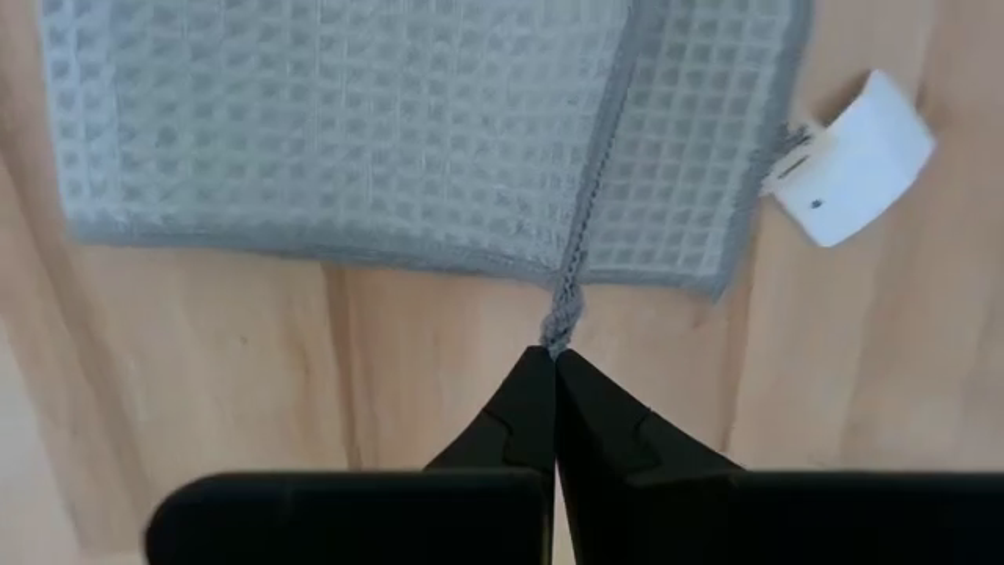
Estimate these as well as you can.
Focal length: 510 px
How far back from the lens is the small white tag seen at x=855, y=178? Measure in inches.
6
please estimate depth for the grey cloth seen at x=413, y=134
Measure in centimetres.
14
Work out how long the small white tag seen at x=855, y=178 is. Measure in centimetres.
5
